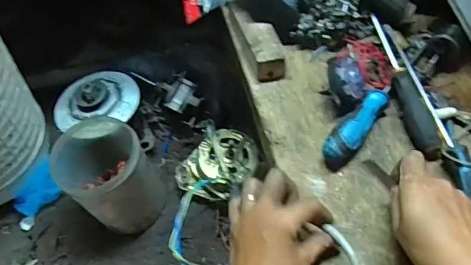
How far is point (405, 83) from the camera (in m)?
0.55
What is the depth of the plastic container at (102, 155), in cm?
78.3
